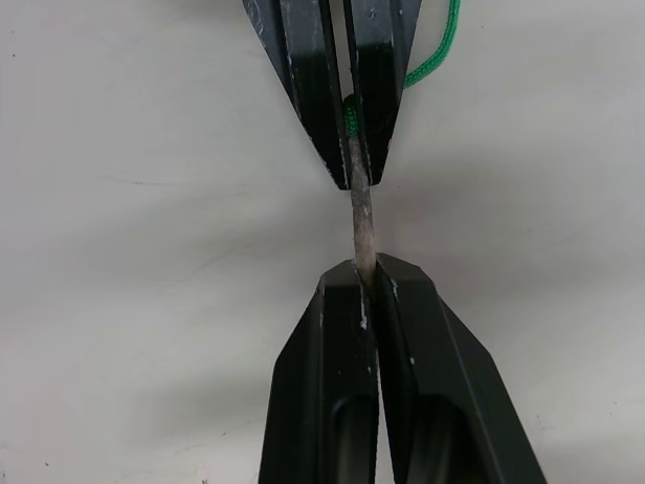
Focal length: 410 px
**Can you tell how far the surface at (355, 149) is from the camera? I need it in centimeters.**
Around 9.3 centimeters

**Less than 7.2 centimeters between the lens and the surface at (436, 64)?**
No

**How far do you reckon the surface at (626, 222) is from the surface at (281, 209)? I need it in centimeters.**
Around 8.4 centimeters

